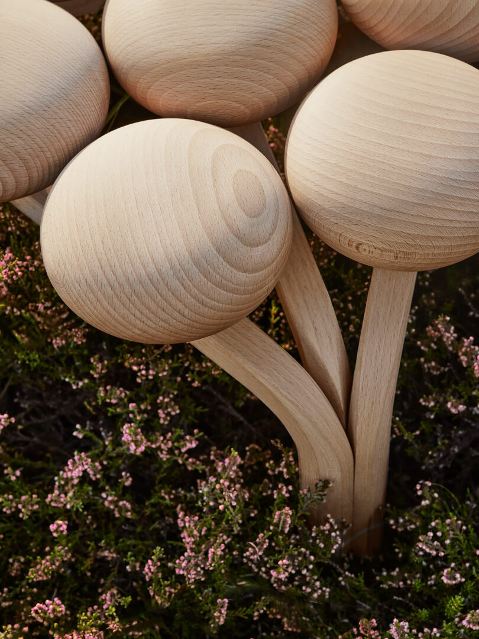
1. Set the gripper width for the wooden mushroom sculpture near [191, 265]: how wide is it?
12.7 cm.
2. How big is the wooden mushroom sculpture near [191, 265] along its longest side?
25.0 cm.
